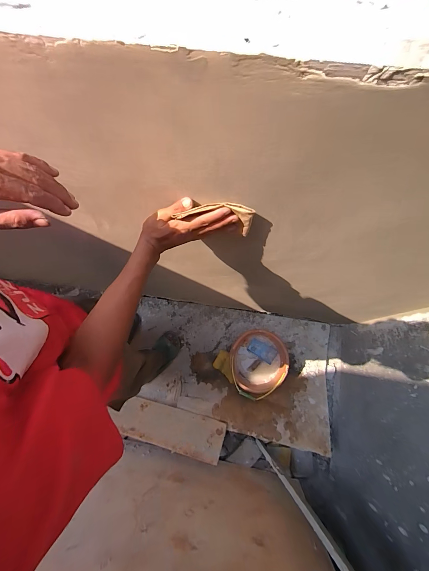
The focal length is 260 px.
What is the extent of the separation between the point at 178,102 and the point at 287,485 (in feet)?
4.038

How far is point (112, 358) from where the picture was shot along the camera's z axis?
0.402 meters

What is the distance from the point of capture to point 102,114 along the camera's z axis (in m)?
0.303

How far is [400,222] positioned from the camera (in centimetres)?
42.9

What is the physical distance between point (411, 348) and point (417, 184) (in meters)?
0.742

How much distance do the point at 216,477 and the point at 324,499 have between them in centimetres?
52.4

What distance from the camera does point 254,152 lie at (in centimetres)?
32.7

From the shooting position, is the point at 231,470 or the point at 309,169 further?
the point at 231,470

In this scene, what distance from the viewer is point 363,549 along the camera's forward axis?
89.9 centimetres

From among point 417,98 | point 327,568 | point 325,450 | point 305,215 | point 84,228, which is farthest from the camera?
point 325,450

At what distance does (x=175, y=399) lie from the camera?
1287 mm

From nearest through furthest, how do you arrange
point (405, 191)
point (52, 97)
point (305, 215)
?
point (52, 97) < point (405, 191) < point (305, 215)

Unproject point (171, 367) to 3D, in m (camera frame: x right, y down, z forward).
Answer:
(-0.225, 0.432, 1.374)

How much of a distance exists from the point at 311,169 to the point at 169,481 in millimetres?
1214

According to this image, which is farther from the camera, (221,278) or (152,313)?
(152,313)

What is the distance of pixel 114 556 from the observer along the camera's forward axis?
2.273 feet

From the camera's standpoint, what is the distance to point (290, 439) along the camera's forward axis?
1162mm

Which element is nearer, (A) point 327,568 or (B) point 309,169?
(B) point 309,169

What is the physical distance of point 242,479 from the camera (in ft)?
3.724

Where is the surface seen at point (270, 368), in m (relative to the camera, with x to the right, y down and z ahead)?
(0.271, 0.400, 1.258)

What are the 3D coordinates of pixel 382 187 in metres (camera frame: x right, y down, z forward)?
(0.232, -0.135, 0.359)

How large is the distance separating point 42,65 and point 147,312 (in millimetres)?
1261

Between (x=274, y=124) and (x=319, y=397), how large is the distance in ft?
4.335
